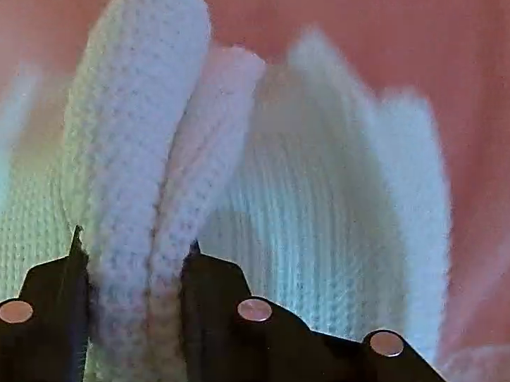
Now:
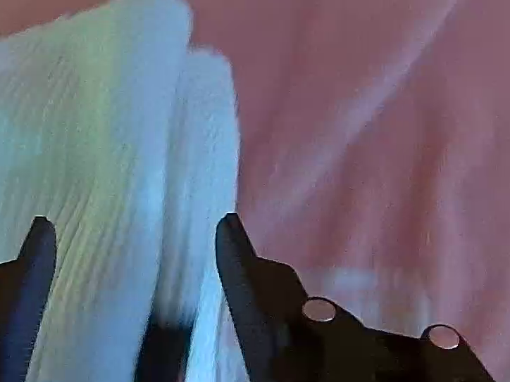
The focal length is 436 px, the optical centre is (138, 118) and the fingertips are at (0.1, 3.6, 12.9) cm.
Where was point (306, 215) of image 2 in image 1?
out of view
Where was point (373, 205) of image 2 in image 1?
out of view
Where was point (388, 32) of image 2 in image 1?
out of view
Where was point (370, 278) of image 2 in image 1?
out of view
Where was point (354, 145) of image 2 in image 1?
out of view
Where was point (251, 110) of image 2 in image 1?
[452, 159]
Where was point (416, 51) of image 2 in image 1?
out of view
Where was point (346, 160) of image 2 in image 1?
out of view
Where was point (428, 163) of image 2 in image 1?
out of view
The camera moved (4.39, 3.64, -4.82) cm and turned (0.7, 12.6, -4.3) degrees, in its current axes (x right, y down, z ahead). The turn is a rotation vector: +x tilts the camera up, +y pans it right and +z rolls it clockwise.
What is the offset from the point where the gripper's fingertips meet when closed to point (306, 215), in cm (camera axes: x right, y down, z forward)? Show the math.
Match in image 1: out of view, so can't triangulate
Depth by eye ≈ 21.1 cm
Right of the camera ≈ 8.7 cm
Down from the camera ≈ 5.0 cm
Offset = (right, down, depth) - fingertips = (8.7, 5.0, 21.1) - (0.1, 3.6, 12.9) = (8.6, 1.4, 8.2) cm
Between the fingers? no
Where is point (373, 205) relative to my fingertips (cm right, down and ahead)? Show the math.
Match in image 1: out of view, so can't triangulate
Depth by eye ≈ 20.2 cm
Right of the camera ≈ 12.3 cm
Down from the camera ≈ 4.6 cm
Offset = (right, down, depth) - fingertips = (12.3, 4.6, 20.2) - (0.1, 3.6, 12.9) = (12.2, 1.0, 7.3) cm
Between the fingers? no
